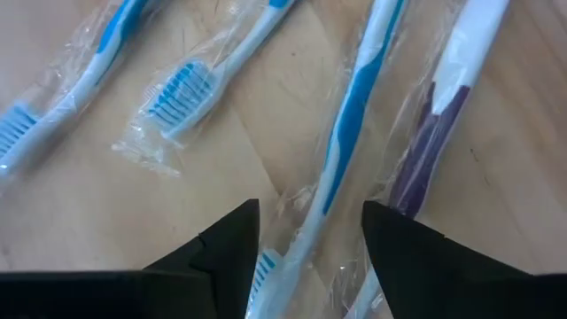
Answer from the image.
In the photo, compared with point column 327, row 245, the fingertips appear higher.
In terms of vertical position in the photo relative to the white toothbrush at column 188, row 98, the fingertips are further down.
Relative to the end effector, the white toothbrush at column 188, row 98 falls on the left.
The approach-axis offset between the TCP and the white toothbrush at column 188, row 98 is 2.3 centimeters.
